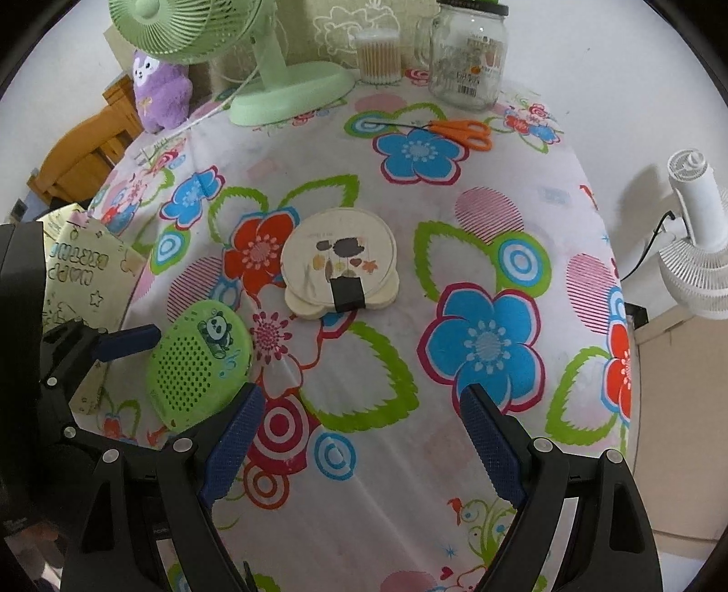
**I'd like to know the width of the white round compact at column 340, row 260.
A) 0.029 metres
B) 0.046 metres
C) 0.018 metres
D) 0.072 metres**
D

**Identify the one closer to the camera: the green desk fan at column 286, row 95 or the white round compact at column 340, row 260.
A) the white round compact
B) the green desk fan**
A

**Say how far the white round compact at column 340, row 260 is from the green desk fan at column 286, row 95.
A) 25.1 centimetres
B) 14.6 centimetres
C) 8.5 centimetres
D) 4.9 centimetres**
A

